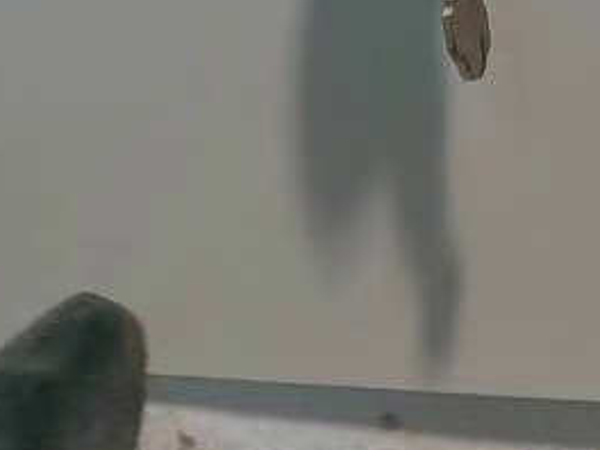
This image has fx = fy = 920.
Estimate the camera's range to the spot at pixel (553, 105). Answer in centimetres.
Maybe 13.3 cm.
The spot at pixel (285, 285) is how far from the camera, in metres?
That's 0.168 m.
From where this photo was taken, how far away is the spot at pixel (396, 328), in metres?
Roughly 0.160 m.
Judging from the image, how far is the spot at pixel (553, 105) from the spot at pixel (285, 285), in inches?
That's roughly 2.3 in.
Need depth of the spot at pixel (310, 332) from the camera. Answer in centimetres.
Roughly 17.0 cm from the viewpoint.
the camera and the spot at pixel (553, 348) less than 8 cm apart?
No
